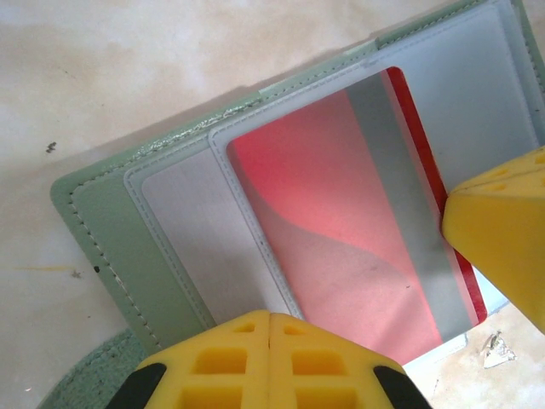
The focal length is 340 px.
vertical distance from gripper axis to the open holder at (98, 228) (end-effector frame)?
Move 3 cm up.
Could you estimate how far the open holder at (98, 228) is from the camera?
The camera is 8 cm from the open holder at (98, 228).
